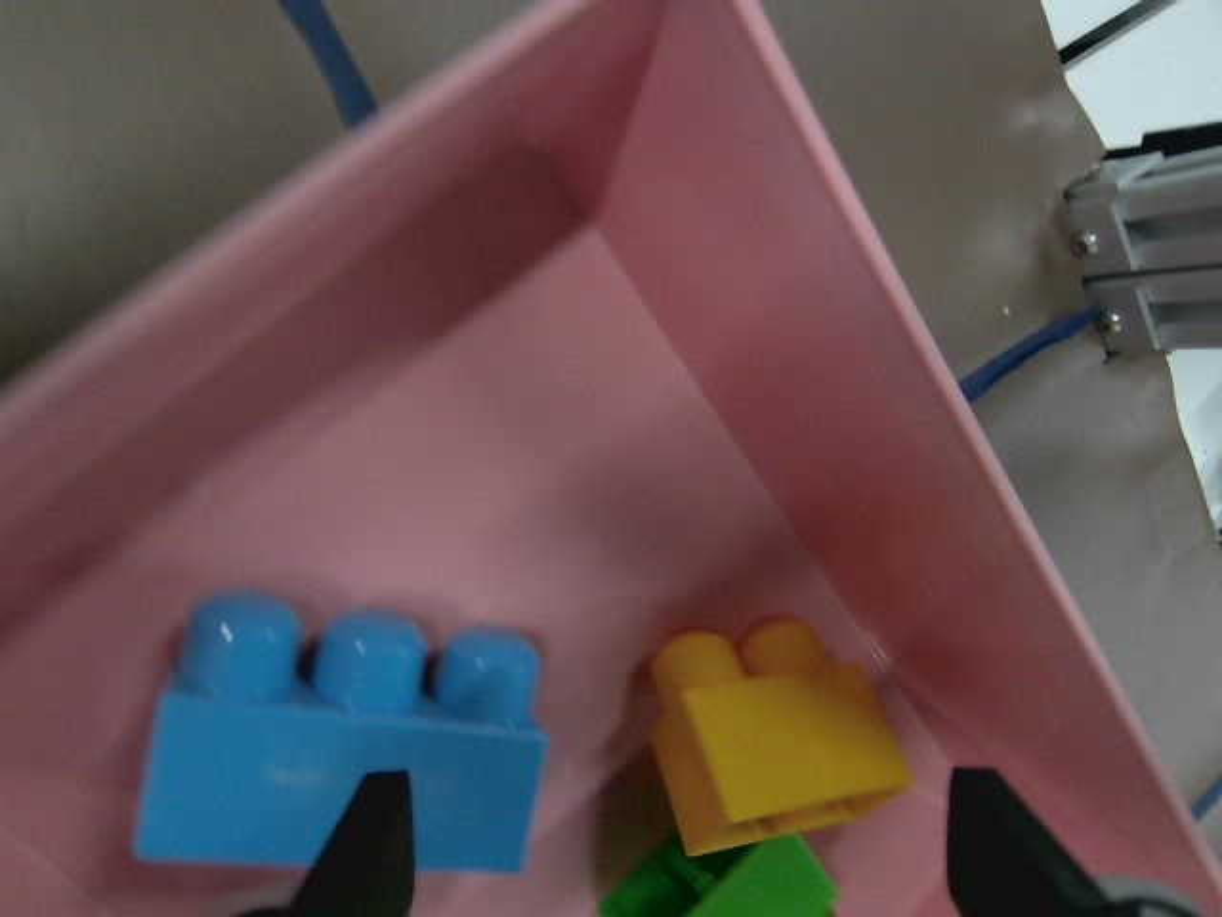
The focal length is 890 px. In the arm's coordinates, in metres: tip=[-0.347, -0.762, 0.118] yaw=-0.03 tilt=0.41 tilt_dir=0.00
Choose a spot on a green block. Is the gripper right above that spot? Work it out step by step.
Green block: at (774, 877)
Spot straight below the gripper: (521, 633)
Error right in the image ≈ 0.074 m
Error up in the image ≈ -0.083 m
Image right, in the arm's axes = (cos(yaw), sin(yaw)) = (cos(-0.03), sin(-0.03)) = (1.000, -0.030)
Image up, in the arm's axes = (-sin(yaw), cos(yaw)) = (0.030, 1.000)
Move = error right × image right + error up × image up = 0.074 × (1.000, -0.030) + (-0.083) × (0.030, 1.000) = (0.072, -0.085) m
New position = tip + move = (-0.347, -0.762) + (0.072, -0.085) = (-0.275, -0.847) m
Length of the move = √(0.072² + (-0.085)²) = 0.111 m
Lined up (within 0.02 m)? 0.111 ≥ 0.02, so no
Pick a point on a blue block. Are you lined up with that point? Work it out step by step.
Blue block: at (260, 755)
Spot straight below the gripper: (521, 633)
Error right in the image ≈ -0.071 m
Error up in the image ≈ -0.016 m
Image right, in the arm's axes = (cos(yaw), sin(yaw)) = (cos(-0.03), sin(-0.03)) = (1.000, -0.030)
Image up, in the arm's axes = (-sin(yaw), cos(yaw)) = (0.030, 1.000)
Move = error right × image right + error up × image up = -0.071 × (1.000, -0.030) + (-0.016) × (0.030, 1.000) = (-0.071, -0.014) m
New position = tip + move = (-0.347, -0.762) + (-0.071, -0.014) = (-0.418, -0.776) m
Length of the move = √((-0.071)² + (-0.014)²) = 0.072 m
Lined up (within 0.02 m)? 0.072 ≥ 0.02, so no
